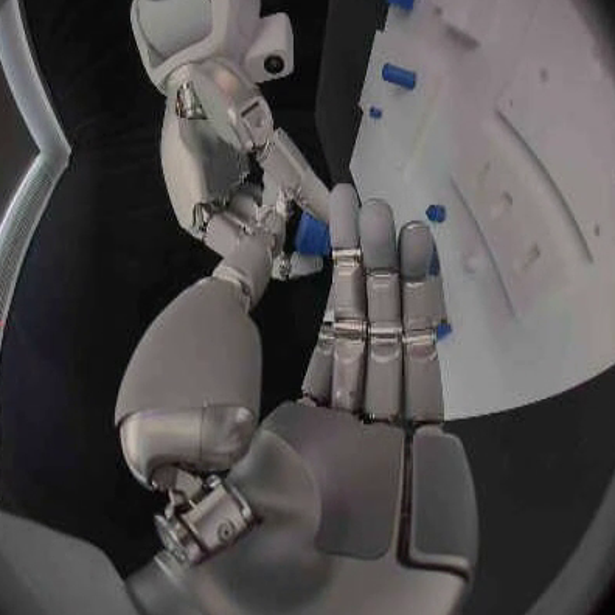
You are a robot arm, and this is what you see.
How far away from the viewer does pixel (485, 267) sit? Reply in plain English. In camera coordinates, pixel (485, 267) has a depth of 13.8 centimetres.
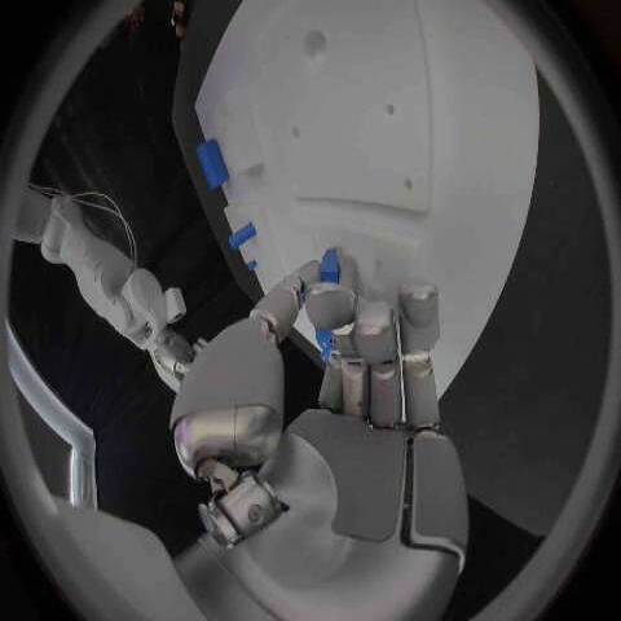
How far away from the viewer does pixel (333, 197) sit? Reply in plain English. In camera coordinates, pixel (333, 197) has a depth of 11.2 centimetres.
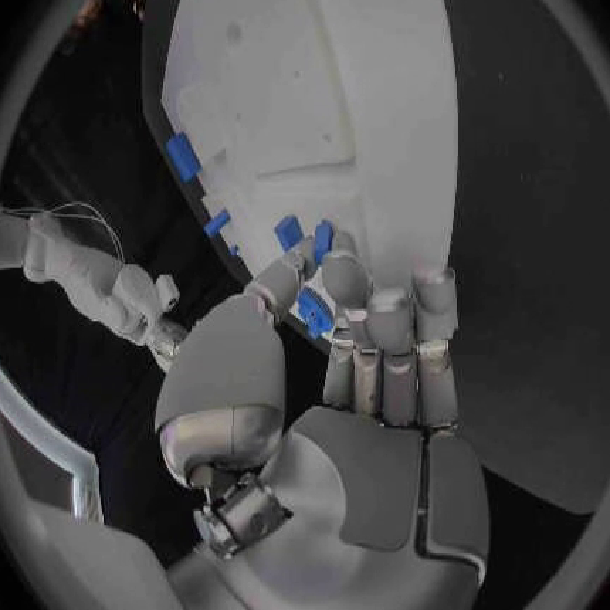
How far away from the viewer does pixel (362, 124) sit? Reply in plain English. In camera coordinates, pixel (362, 124) has a depth of 8.4 centimetres.
